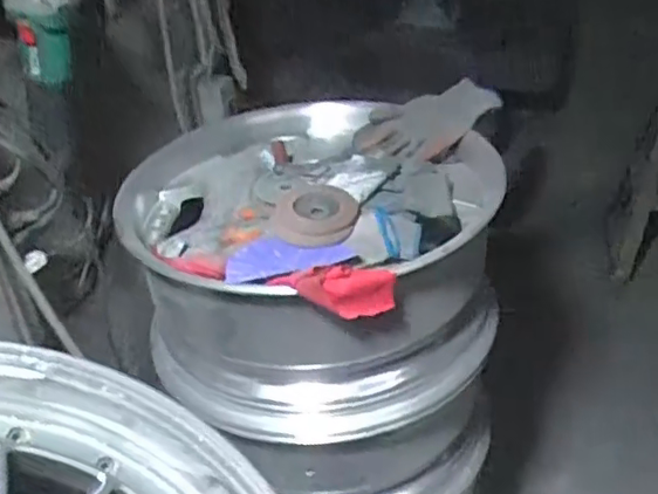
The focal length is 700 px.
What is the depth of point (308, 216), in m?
0.821
